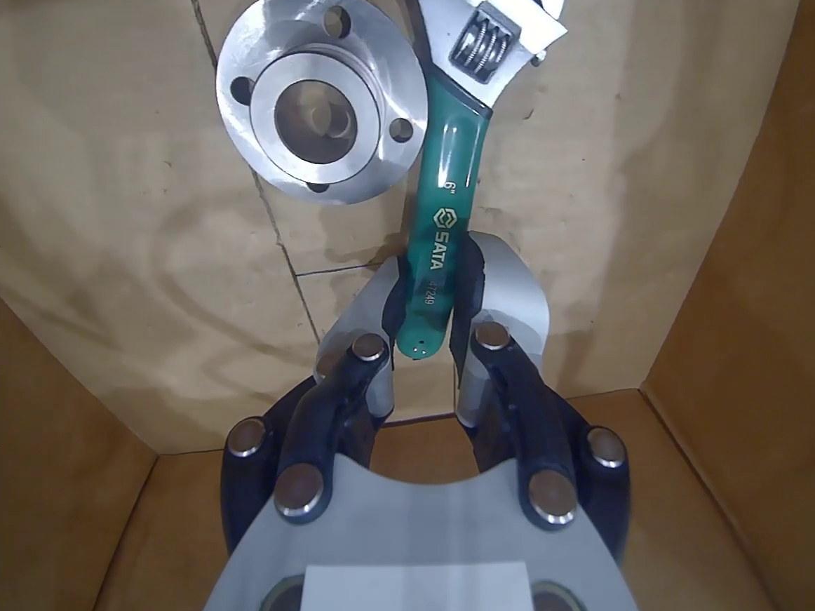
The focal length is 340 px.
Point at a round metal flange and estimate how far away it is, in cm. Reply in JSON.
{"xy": [320, 83], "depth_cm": 8.6}
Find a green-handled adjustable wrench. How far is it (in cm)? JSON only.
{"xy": [488, 24], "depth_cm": 8.3}
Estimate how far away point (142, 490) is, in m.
0.161
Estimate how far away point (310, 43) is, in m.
0.081
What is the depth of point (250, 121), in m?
0.087
